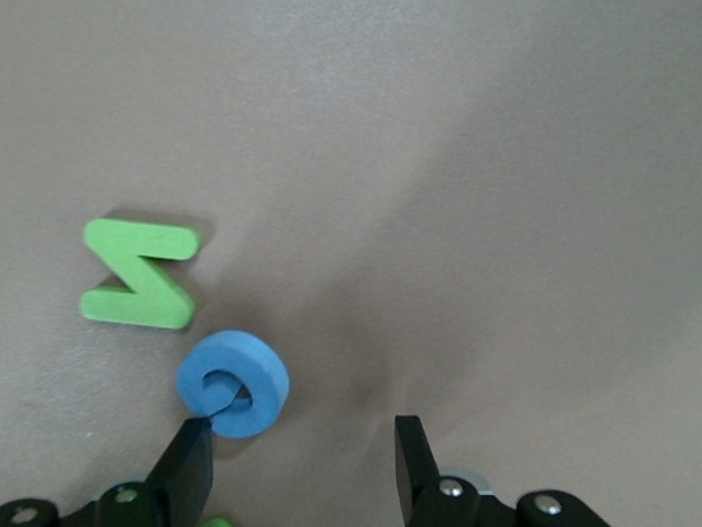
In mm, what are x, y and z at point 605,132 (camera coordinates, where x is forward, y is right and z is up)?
(157, 77, 40)

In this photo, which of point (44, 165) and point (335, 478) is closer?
point (44, 165)

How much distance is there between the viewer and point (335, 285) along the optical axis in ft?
0.52

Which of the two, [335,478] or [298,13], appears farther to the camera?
[335,478]

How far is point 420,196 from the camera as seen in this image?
0.510 feet

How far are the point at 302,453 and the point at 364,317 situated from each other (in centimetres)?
4.8

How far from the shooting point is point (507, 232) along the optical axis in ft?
0.52

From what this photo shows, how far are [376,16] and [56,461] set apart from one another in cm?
16.8

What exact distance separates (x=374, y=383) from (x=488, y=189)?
0.07m

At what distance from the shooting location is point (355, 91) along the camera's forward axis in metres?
0.15

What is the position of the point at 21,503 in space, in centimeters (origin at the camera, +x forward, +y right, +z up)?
(10.4, -6.8, -5.0)

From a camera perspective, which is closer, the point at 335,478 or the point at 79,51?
the point at 79,51

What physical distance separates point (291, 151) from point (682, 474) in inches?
6.62

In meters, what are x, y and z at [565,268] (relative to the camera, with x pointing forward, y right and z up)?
(0.162, 0.067, -0.001)

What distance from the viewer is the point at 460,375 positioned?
16.5 centimetres

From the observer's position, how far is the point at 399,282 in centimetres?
15.9

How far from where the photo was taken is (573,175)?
0.519ft

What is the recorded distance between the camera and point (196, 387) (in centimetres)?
14.8

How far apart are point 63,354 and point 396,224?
0.11 metres

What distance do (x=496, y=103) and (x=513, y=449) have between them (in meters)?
0.11

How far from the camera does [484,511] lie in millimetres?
113
